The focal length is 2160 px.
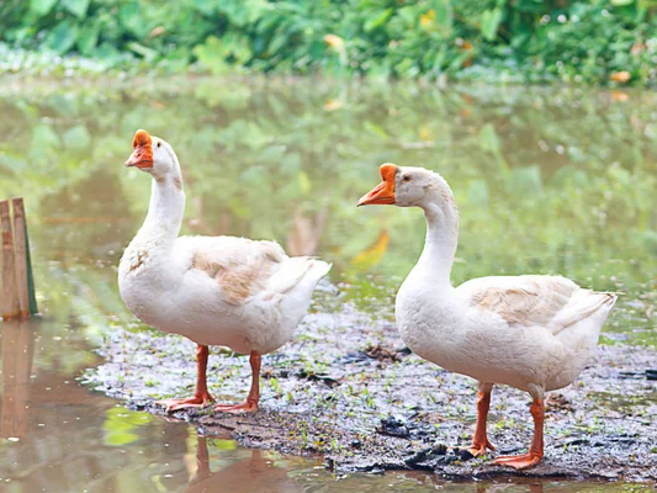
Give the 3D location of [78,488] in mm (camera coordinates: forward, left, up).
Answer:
(8826, 1022, -989)

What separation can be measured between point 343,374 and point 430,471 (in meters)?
2.75

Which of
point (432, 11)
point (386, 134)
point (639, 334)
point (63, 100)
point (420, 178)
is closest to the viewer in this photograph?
point (420, 178)

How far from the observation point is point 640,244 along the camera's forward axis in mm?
18366

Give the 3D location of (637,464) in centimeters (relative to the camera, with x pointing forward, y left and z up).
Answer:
(934, -134, -94)

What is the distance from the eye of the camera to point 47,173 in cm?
2398

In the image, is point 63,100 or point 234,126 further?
point 63,100

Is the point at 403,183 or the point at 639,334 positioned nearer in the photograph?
the point at 403,183

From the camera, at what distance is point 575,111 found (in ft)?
113

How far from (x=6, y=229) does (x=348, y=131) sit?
58.6 ft

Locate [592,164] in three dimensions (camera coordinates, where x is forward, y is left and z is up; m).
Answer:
(25.73, -3.14, 0.97)

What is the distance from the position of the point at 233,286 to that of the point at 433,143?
18.4 m

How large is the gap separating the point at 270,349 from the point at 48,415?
1.17 meters

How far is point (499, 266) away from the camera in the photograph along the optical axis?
54.9 ft

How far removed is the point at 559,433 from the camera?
33.8ft

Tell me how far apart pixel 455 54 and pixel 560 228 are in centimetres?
2489

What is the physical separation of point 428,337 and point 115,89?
32805 millimetres

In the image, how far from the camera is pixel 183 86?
4262cm

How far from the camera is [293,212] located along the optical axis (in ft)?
68.0

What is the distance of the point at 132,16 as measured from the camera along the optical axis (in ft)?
156

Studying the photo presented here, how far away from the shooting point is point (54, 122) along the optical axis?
1241 inches

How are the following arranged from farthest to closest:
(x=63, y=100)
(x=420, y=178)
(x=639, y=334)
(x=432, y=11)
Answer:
(x=432, y=11)
(x=63, y=100)
(x=639, y=334)
(x=420, y=178)

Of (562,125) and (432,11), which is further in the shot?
(432,11)
